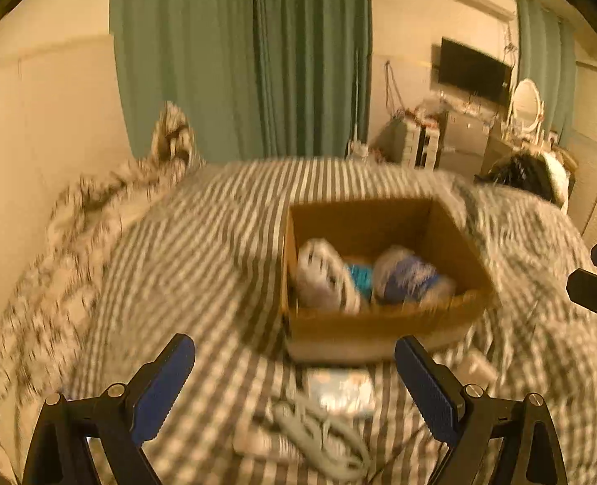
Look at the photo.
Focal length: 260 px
Depth check: is the spot at pixel (262, 155) in front of the spot at pixel (465, 147) from the camera's point of view?
No
how far away is the spot at pixel (411, 385) from the camera in this shot
Report lengths in meters.
0.08 meters
The spot at pixel (216, 372) is how far from the camera in meters?
0.19 meters
Let me know whether the spot at pixel (376, 124) is farther from the camera than 4 meters.
No
